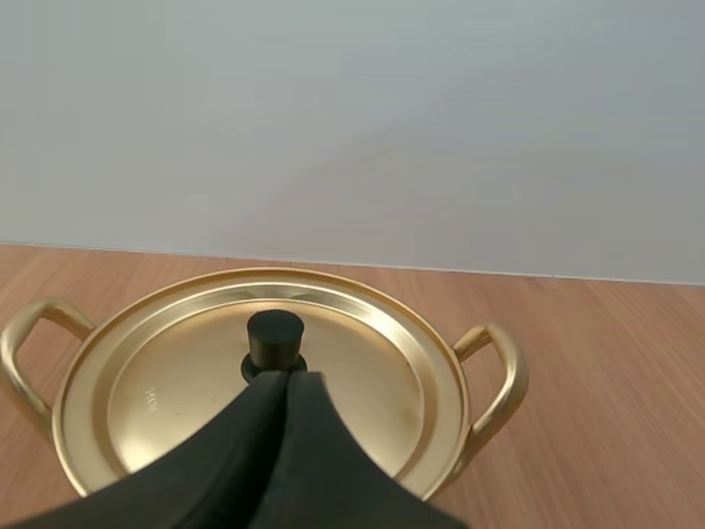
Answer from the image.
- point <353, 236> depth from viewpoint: 17.2 in.
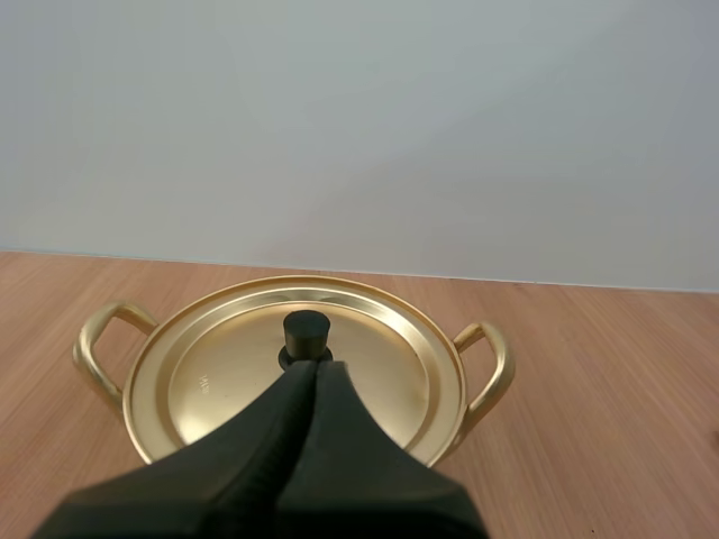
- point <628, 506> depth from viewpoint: 9.7 in.
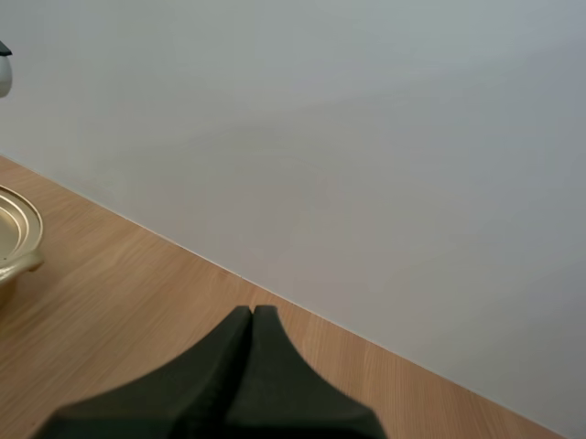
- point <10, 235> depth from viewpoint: 12.4 in.
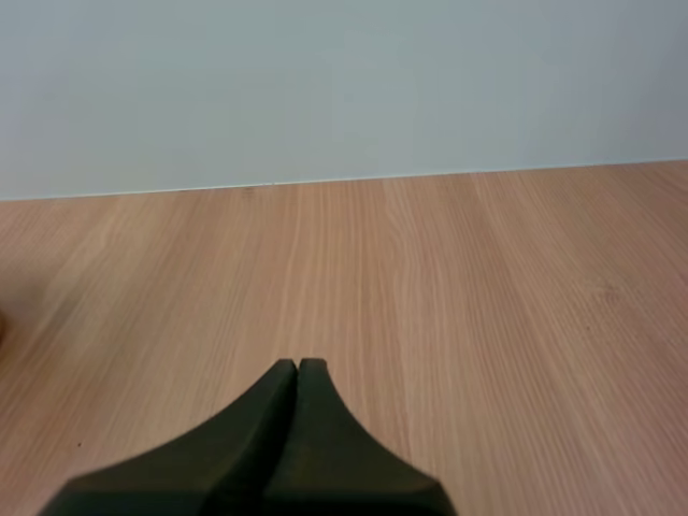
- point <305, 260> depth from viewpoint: 12.7 in.
